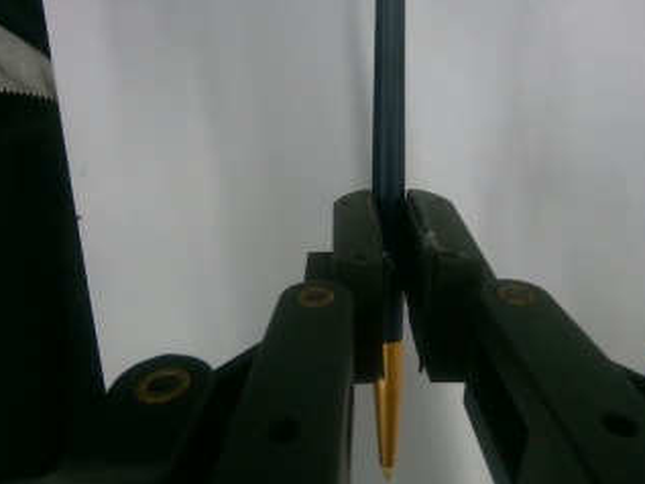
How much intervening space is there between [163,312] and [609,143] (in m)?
0.181

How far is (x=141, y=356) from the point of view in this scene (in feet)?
0.630

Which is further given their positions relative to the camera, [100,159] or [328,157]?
[100,159]

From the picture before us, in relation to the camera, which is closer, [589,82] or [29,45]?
[589,82]

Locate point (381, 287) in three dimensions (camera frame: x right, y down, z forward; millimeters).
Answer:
(10, 8, 75)

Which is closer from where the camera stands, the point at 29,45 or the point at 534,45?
the point at 534,45

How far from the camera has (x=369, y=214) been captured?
9.0cm

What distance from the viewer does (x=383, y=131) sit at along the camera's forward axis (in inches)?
3.74

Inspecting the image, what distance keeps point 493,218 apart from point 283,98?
9.3 centimetres

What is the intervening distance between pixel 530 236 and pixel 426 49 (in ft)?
0.256

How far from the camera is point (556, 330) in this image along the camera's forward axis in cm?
6.1

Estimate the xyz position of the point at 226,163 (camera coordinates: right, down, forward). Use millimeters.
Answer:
(-38, -32, 182)

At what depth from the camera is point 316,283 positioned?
7.5 centimetres

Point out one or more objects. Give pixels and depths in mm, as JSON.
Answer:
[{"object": "pen", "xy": [387, 98], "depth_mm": 95}]

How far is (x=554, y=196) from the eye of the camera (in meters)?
0.147

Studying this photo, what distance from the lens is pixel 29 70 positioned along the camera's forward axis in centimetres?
24.1

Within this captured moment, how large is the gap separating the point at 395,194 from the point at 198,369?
55 mm

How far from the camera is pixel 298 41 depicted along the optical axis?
174 mm
